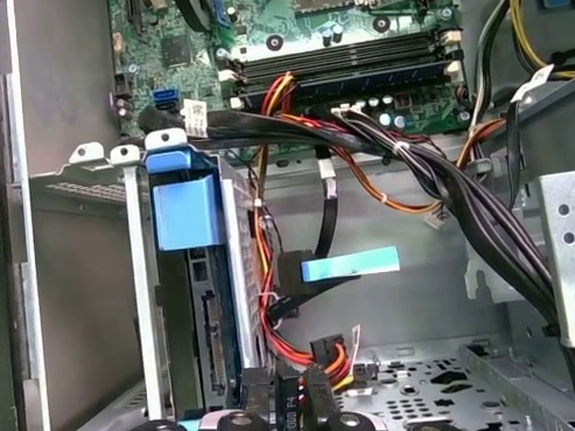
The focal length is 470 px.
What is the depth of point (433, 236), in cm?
32.1
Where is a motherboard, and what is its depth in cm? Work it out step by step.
Position in the image: (224, 6)
Edges: (112, 29), (458, 26)
Size in pixels = √((458 - 112)² + (29 - 26)²) = 346 px
Physical size ≈ 24.5 cm
Depth = focal length · physical size / size in pixels = 470 · 24.5 / 346 = 33.3 cm
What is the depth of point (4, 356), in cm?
17.1
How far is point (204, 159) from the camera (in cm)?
19.5
